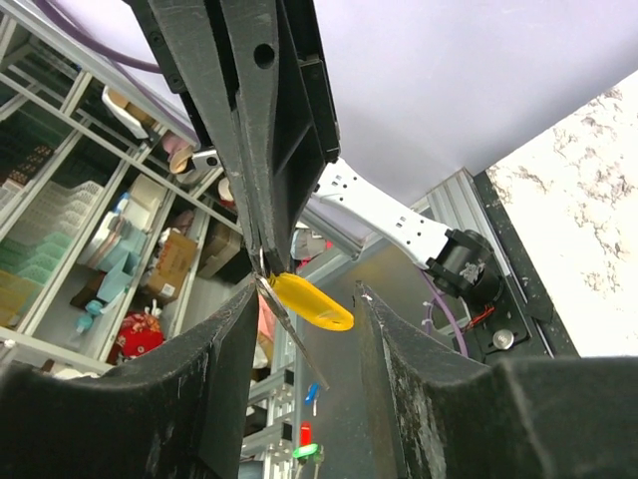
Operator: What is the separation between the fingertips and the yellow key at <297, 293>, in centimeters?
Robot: 0.3 cm
